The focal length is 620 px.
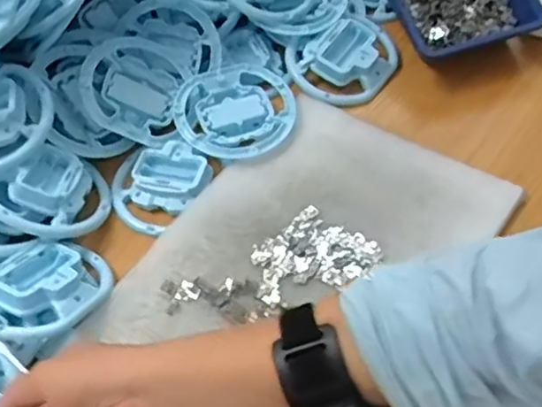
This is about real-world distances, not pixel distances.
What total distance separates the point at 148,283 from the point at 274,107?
0.641 ft

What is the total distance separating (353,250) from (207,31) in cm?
24.9

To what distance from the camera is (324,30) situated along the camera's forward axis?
571 mm

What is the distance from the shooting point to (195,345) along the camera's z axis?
0.336m

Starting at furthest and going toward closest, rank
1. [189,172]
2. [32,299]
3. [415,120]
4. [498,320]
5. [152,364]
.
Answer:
[415,120] > [189,172] > [32,299] > [152,364] > [498,320]

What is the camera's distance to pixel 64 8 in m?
0.503

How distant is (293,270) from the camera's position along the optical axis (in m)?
0.460

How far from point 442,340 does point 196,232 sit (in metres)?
0.238

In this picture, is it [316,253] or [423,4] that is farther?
[423,4]

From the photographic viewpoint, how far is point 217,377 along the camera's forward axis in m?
0.326

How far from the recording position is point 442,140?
0.572 meters

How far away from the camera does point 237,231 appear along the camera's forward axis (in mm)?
484

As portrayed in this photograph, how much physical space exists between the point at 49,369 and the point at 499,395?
248mm

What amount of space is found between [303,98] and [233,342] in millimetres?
285

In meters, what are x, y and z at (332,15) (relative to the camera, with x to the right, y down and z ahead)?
(0.058, -0.177, 0.580)

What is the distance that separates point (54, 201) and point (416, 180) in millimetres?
287

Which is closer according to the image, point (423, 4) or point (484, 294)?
point (484, 294)

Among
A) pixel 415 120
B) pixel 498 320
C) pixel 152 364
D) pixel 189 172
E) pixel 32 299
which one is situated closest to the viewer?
pixel 498 320

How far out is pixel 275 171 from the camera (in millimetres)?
515

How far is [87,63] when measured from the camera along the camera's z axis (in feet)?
1.765

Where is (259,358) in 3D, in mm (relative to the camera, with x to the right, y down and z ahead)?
(-6, 81, 323)

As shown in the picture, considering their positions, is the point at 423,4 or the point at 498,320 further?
the point at 423,4

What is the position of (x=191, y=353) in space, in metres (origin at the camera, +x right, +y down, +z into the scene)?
(-0.043, 0.081, 0.334)
